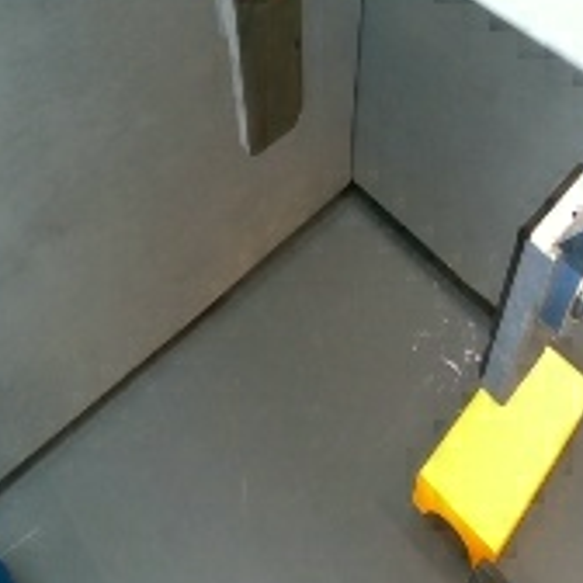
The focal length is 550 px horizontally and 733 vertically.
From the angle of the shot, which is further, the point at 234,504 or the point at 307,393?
the point at 307,393

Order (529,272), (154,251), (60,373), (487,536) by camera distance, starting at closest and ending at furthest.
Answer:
(529,272) < (487,536) < (60,373) < (154,251)

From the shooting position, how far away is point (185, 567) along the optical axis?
28.3 centimetres

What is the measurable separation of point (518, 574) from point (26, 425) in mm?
275

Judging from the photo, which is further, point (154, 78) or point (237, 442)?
point (154, 78)

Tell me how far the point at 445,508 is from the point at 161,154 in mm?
231

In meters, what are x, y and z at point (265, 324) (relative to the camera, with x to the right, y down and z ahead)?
(-0.016, 0.017, 0.361)

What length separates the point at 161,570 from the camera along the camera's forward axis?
283mm

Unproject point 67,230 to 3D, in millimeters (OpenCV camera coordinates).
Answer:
(-127, -25, 325)

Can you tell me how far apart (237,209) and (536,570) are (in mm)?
244

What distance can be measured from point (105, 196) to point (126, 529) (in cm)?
14.5

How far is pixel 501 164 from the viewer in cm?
34.6

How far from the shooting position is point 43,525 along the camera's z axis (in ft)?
0.988

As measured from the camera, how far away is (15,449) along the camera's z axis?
310 mm

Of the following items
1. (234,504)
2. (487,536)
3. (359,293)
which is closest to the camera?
(487,536)

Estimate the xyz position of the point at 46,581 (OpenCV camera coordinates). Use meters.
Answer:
(-0.127, 0.113, 0.285)

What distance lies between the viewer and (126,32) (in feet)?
1.121

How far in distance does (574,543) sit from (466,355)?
0.104m

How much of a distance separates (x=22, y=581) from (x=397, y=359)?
0.228 m

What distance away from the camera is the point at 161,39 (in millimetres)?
350

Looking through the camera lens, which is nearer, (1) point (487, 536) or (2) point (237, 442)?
(1) point (487, 536)

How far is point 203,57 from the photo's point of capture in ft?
1.187

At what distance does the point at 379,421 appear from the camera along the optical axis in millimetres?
318
